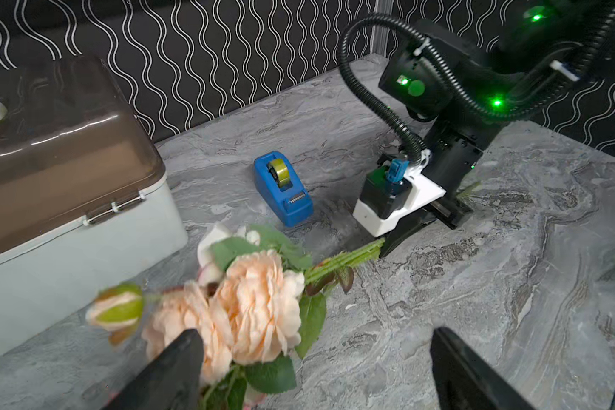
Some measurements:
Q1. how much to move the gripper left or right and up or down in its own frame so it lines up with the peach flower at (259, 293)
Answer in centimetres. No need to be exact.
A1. 4 centimeters left and 7 centimeters down

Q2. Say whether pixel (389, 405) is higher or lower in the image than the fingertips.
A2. lower

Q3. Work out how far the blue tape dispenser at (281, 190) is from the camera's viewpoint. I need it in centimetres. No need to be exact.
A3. 43 centimeters

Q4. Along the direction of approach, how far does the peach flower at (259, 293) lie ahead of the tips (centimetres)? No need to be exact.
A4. 8 centimeters

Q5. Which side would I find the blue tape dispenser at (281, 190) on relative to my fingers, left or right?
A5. left

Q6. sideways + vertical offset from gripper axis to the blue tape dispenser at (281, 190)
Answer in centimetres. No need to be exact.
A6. 6 centimeters left and 13 centimeters down

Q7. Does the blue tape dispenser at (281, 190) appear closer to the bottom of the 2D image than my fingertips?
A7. no

